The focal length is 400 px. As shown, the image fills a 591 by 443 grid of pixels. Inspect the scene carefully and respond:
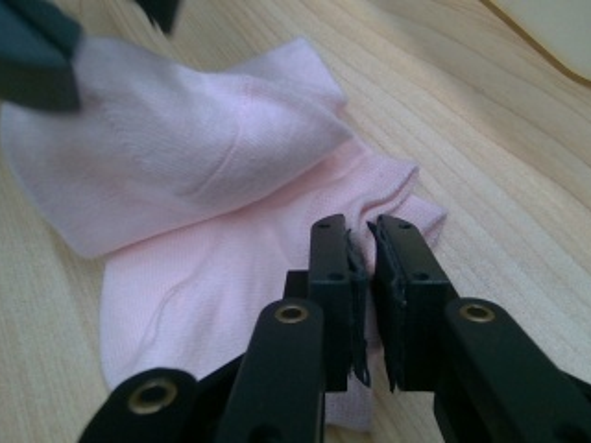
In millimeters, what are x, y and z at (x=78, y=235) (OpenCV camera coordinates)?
(-55, 4, 107)

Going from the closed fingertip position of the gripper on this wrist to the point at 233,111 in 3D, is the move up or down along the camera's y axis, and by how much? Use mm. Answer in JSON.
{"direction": "up", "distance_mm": 32}

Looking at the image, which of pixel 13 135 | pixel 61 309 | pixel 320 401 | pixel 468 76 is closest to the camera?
pixel 320 401

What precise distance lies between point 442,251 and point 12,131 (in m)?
0.112

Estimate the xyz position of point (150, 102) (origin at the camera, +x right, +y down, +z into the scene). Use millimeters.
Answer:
(-31, -26, 89)

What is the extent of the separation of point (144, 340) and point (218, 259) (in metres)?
0.026

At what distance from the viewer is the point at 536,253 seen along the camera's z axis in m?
0.113

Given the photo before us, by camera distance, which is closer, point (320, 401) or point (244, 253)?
point (320, 401)

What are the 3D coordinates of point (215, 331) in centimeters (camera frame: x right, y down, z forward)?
(-1.9, 2.6, 9.6)

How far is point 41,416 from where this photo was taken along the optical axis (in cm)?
11.0

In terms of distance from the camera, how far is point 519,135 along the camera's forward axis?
132 millimetres

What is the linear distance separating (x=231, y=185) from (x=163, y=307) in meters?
0.034

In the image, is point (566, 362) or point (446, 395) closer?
point (446, 395)

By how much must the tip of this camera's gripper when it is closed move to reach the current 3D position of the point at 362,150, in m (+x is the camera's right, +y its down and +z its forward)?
(0.004, -0.029, 0.014)

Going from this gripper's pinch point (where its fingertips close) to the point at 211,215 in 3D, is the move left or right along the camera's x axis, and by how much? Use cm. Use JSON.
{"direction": "left", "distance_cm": 4.0}

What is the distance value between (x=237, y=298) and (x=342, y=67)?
101 millimetres

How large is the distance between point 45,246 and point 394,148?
0.117 meters

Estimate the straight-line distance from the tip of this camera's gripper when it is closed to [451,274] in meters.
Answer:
0.029

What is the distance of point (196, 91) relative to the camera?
0.094 meters

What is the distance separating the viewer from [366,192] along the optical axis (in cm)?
10.9

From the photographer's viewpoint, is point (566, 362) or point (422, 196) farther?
point (422, 196)

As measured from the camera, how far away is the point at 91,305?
0.122 meters

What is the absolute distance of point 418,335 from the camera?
0.208ft

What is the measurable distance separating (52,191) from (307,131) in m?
0.061

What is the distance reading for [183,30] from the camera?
172 mm

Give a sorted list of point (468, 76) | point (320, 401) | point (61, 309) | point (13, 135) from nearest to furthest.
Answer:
1. point (320, 401)
2. point (13, 135)
3. point (61, 309)
4. point (468, 76)

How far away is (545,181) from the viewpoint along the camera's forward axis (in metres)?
0.123
